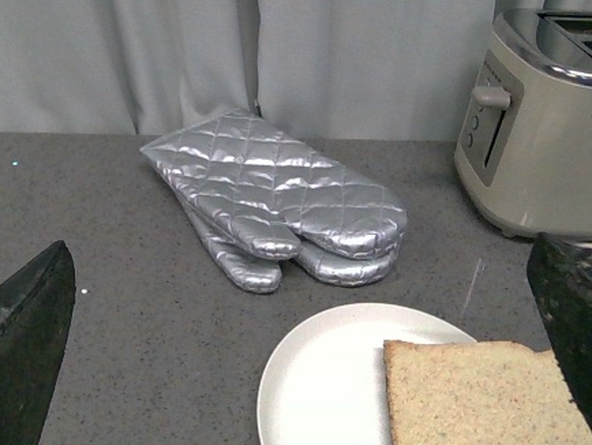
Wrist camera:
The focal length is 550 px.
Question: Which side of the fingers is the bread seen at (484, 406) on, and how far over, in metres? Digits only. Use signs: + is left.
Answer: -0.153

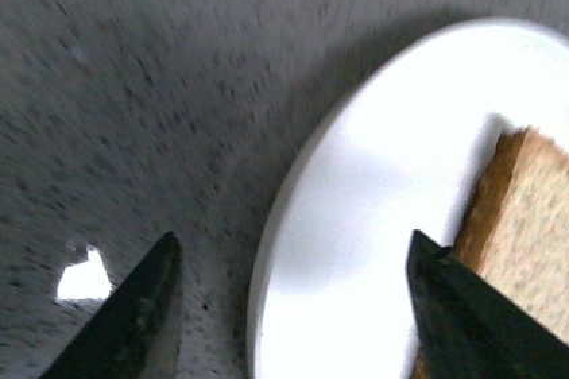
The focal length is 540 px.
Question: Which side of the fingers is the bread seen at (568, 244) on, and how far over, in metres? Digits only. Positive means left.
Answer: -0.103

